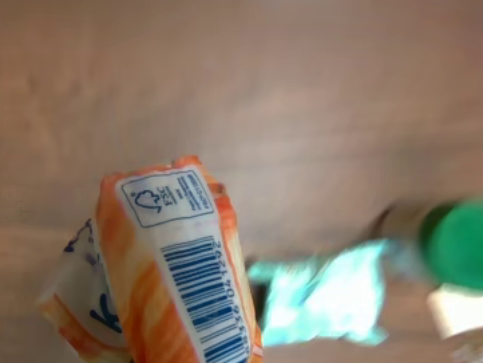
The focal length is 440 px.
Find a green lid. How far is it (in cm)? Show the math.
Location: (471, 232)
Endpoints: (473, 200), (473, 288)
Size in the image = 288 - 200 = 88 px
True size ≈ 5.9 cm
Depth = focal length * true size / size in the image = 440 * 5.9 / 88 = 29.5 cm
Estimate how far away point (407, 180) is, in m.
0.371
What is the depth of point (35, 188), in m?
0.352
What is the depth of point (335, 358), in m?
0.371
